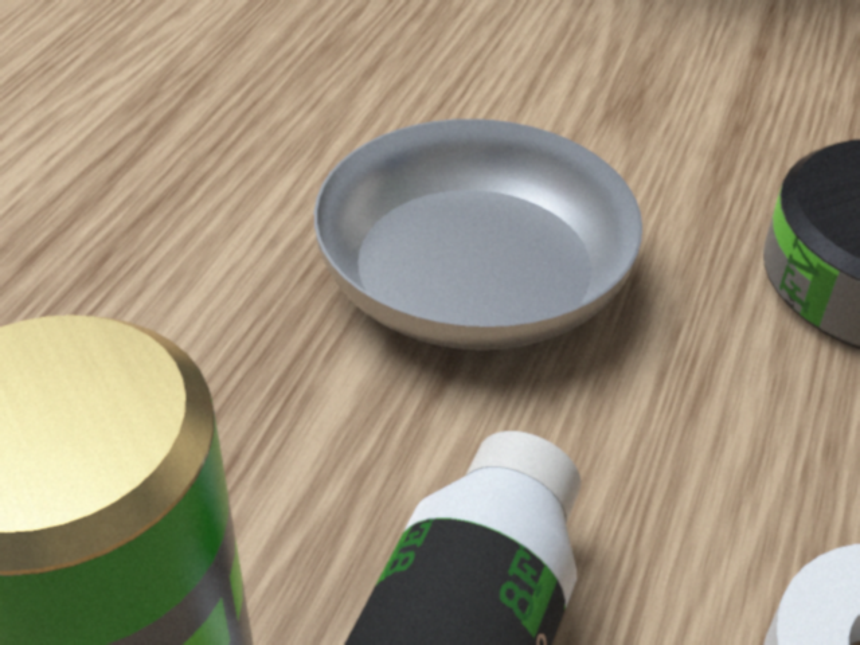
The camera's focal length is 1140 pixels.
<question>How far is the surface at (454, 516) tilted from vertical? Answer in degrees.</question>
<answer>69°.</answer>
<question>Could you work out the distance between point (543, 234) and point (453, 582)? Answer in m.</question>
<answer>0.179 m.</answer>
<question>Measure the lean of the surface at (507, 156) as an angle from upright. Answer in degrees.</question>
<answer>32°.</answer>
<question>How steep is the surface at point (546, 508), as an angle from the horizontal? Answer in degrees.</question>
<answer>44°.</answer>
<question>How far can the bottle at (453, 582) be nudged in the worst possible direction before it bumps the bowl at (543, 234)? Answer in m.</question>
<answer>0.044 m.</answer>
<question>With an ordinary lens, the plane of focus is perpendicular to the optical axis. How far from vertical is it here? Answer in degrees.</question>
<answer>44°.</answer>
